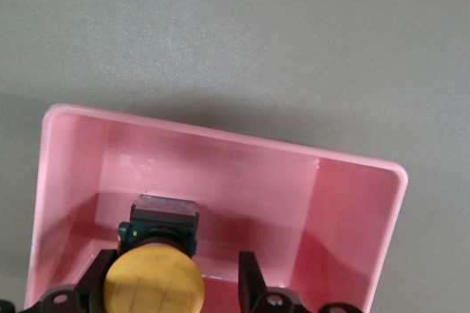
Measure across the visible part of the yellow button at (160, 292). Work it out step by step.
True size ≈ 3.7 cm
Opposite edges: (104, 292), (203, 292)
Size in pixels = 203 − 104 = 99 px
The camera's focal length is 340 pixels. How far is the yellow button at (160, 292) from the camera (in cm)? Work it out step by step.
Distance from the camera = focal length × true size ÷ size in pixels = 340 × 3.7 ÷ 99 = 12.7 cm
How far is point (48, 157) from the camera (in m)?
0.126
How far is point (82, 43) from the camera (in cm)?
18.9
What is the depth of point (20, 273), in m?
0.209
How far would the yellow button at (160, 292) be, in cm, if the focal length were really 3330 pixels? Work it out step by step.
Distance from the camera = focal length × true size ÷ size in pixels = 3330 × 3.7 ÷ 99 = 124.5 cm
